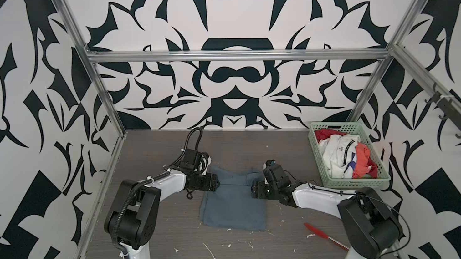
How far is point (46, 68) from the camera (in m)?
0.765
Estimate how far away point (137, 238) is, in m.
0.499
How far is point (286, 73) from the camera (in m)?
1.036
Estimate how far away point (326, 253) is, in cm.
85.8
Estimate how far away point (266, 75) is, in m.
1.050
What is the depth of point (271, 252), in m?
0.854
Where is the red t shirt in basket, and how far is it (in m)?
(365, 166), 0.999 m
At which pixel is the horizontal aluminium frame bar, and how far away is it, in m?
(93, 56), 0.946 m
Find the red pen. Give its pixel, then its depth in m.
(308, 225), 0.889 m
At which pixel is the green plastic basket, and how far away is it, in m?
(349, 145), 1.052 m
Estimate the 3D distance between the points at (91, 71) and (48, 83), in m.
0.251
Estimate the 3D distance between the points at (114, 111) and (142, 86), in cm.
20.7
